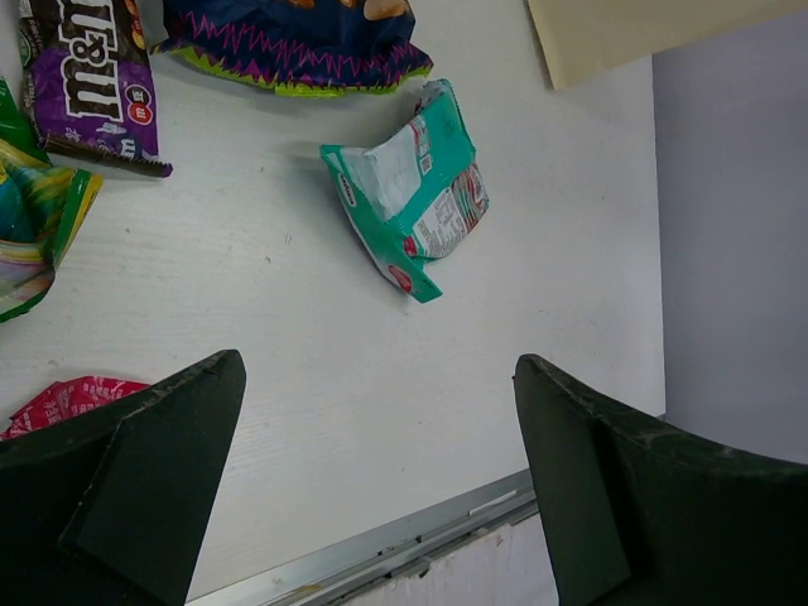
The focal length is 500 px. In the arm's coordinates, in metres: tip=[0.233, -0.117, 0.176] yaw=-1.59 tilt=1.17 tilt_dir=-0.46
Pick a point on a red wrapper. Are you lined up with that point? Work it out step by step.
Red wrapper: pixel (66, 400)
Going straight down, the gripper lands at: (174, 359)
Offset right in the picture ≈ -0.052 m
Offset up in the picture ≈ -0.018 m
Picture right, in the arm's axes = (cos(yaw), sin(yaw)) = (cos(-1.59), sin(-1.59)) = (-0.019, -1.000)
Picture up, in the arm's axes = (-sin(yaw), cos(yaw)) = (1.000, -0.019)
Move = offset right * picture right + offset up * picture up = -0.052 * (-0.019, -1.000) + (-0.018) * (1.000, -0.019) = (-0.017, 0.052) m
Goal = tip + move = (0.233, -0.117) + (-0.017, 0.052) = (0.216, -0.065) m
Length of the move = sqrt((-0.017)^2 + 0.052^2) = 0.055 m
Lined up (within 0.02 m)? 0.055 >= 0.02, so no
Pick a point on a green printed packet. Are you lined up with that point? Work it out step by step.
Green printed packet: pixel (413, 196)
Going straight down, the gripper lands at: (174, 359)
Offset right in the picture ≈ 0.149 m
Offset up in the picture ≈ 0.115 m
Picture right, in the arm's axes = (cos(yaw), sin(yaw)) = (cos(-1.59), sin(-1.59)) = (-0.019, -1.000)
Picture up, in the arm's axes = (-sin(yaw), cos(yaw)) = (1.000, -0.019)
Move = offset right * picture right + offset up * picture up = 0.149 * (-0.019, -1.000) + 0.115 * (1.000, -0.019) = (0.112, -0.151) m
Goal = tip + move = (0.233, -0.117) + (0.112, -0.151) = (0.345, -0.268) m
Length of the move = sqrt(0.112^2 + (-0.151)^2) = 0.188 m
Lined up (within 0.02 m)? 0.188 >= 0.02, so no
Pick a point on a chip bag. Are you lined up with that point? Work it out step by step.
Chip bag: pixel (293, 47)
Going straight down, the gripper lands at: (174, 359)
Offset right in the picture ≈ 0.041 m
Offset up in the picture ≈ 0.175 m
Picture right, in the arm's axes = (cos(yaw), sin(yaw)) = (cos(-1.59), sin(-1.59)) = (-0.019, -1.000)
Picture up, in the arm's axes = (-sin(yaw), cos(yaw)) = (1.000, -0.019)
Move = offset right * picture right + offset up * picture up = 0.041 * (-0.019, -1.000) + 0.175 * (1.000, -0.019) = (0.174, -0.044) m
Goal = tip + move = (0.233, -0.117) + (0.174, -0.044) = (0.407, -0.161) m
Length of the move = sqrt(0.174^2 + (-0.044)^2) = 0.179 m
Lined up (within 0.02 m)? 0.179 >= 0.02, so no
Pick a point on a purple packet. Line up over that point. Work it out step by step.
Purple packet: pixel (89, 97)
Going straight down, the gripper lands at: (174, 359)
Offset right in the picture ≈ -0.051 m
Offset up in the picture ≈ 0.119 m
Picture right, in the arm's axes = (cos(yaw), sin(yaw)) = (cos(-1.59), sin(-1.59)) = (-0.019, -1.000)
Picture up, in the arm's axes = (-sin(yaw), cos(yaw)) = (1.000, -0.019)
Move = offset right * picture right + offset up * picture up = -0.051 * (-0.019, -1.000) + 0.119 * (1.000, -0.019) = (0.120, 0.049) m
Goal = tip + move = (0.233, -0.117) + (0.120, 0.049) = (0.353, -0.068) m
Length of the move = sqrt(0.120^2 + 0.049^2) = 0.130 m
Already lined up (within 0.02 m)? 0.130 >= 0.02, so no
